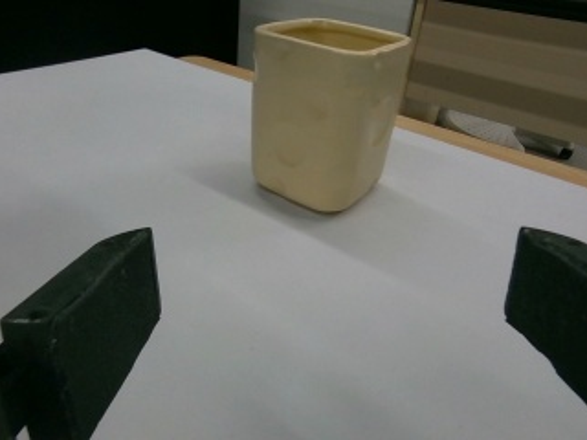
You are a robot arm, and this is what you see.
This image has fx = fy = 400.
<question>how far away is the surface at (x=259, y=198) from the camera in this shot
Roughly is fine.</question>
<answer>Estimated at 29 centimeters.</answer>
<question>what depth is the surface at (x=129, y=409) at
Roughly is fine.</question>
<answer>The depth is 16 centimeters.</answer>
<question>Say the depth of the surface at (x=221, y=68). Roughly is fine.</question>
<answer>I'd say 63 centimeters.</answer>
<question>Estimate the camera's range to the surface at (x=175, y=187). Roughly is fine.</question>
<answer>Somewhere near 29 centimeters.</answer>
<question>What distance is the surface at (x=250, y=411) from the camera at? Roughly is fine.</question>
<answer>Its depth is about 16 centimeters.</answer>
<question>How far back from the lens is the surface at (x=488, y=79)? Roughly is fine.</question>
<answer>The camera is 129 centimeters from the surface at (x=488, y=79).</answer>
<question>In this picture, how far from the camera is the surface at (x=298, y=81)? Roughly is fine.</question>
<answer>Depth: 23 centimeters.</answer>
